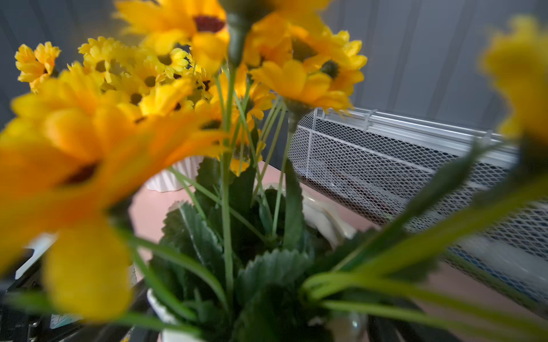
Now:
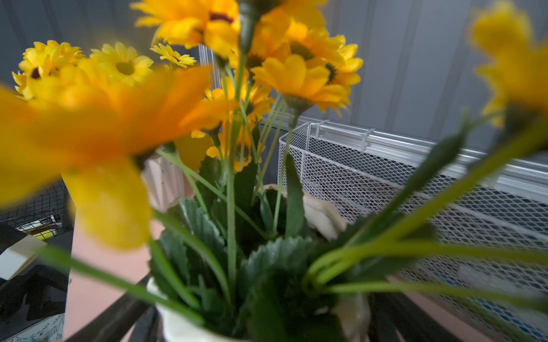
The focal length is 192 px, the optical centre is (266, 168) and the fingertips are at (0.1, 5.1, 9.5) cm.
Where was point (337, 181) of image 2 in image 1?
[342, 157]
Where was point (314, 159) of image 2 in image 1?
[320, 137]
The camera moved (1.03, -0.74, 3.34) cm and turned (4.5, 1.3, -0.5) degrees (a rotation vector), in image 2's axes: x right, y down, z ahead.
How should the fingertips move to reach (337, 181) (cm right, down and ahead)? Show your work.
In image 1: (342, 157)
Lens distortion: small
Without the rotation = (342, 157) rotated by (-4.5, -1.3, 0.5) degrees = (337, 173)
Parallax in y = 173 − 181 = -8 px, too small to triangulate
Estimated depth ≈ 27.1 cm
Right of the camera = (x − centre x) × depth / focal length = (337 − 266) × 27.1 / 192 = 10.0 cm
Down from the camera = (y − centre y) × depth / focal length = (181 − 168) × 27.1 / 192 = 1.8 cm
From the fingertips = (right, down, depth) − fingertips = (10.0, 1.8, 27.1) − (0.1, 5.1, 9.5) = (9.9, -3.3, 17.6) cm
Would the fingertips close on that exact spot? no
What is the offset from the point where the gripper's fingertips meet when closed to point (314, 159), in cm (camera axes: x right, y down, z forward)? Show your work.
In image 1: (320, 137)
Lens distortion: small
Without the rotation = (320, 137) rotated by (-4.5, -1.3, 0.5) degrees = (315, 153)
Parallax in y = 153 − 159 = -6 px, too small to triangulate
Estimated depth ≈ 27.0 cm
Right of the camera ≈ 6.7 cm
Down from the camera ≈ -1.1 cm
From the fingertips = (right, down, depth) − fingertips = (6.7, -1.1, 27.0) − (0.1, 5.1, 9.5) = (6.6, -6.2, 17.5) cm
Would the fingertips close on that exact spot? no
